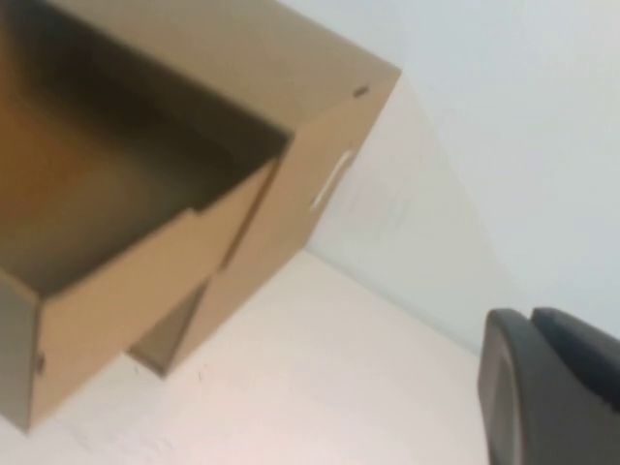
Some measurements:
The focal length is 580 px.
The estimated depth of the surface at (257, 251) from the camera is 55cm.
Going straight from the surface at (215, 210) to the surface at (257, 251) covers 20cm.
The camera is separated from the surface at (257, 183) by 40cm.
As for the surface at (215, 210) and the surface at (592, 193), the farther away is the surface at (592, 193).
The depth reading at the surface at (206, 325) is 56cm.
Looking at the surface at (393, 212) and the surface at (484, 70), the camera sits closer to the surface at (484, 70).
